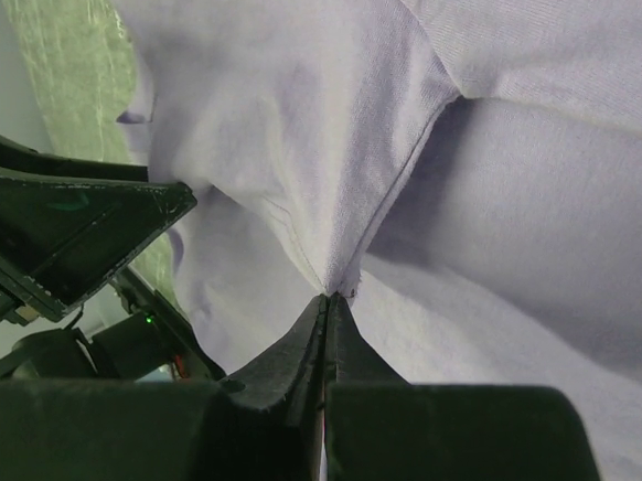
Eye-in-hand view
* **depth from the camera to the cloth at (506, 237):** 14.0 centimetres
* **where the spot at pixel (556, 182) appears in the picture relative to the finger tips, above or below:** above
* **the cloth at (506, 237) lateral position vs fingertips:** right by 5.7 centimetres
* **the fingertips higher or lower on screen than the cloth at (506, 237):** lower
